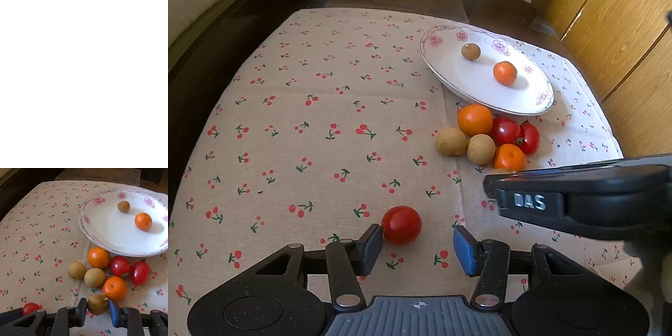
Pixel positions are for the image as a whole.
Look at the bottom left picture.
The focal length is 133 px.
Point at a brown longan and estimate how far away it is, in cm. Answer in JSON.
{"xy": [97, 304], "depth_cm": 13.6}
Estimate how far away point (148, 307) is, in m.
0.18
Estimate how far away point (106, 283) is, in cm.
18.0
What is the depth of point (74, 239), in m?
0.23
